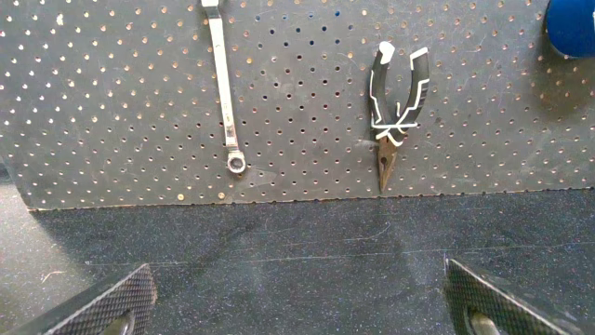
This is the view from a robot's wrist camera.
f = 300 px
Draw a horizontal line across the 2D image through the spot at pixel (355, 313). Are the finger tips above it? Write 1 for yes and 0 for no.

1

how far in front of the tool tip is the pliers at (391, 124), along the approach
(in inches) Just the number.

9.7

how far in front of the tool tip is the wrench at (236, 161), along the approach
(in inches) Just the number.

9.8

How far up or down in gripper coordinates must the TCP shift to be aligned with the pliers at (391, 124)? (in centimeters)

down: 2.8

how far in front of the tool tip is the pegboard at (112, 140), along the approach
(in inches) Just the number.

9.5

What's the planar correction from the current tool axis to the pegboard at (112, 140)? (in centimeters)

left: 22.4; down: 5.2

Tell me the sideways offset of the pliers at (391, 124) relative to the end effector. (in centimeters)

right: 9.2

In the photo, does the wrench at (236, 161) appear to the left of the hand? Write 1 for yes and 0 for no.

1

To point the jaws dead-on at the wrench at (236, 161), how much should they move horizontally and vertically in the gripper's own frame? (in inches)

left: 3.2; down: 3.1

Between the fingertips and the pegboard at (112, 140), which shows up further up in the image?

the pegboard at (112, 140)

